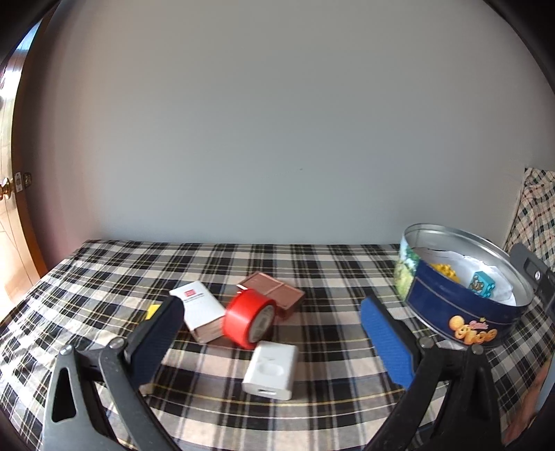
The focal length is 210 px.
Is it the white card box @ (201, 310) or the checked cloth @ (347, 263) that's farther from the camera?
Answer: The checked cloth
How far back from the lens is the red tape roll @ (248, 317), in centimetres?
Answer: 16.7 centimetres
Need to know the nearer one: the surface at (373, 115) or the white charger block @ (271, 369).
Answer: The white charger block @ (271, 369)
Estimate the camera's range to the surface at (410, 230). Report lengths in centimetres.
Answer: 32.1 centimetres
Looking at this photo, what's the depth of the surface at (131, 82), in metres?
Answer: 0.281 metres
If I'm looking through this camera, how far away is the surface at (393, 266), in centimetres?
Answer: 32.2 centimetres
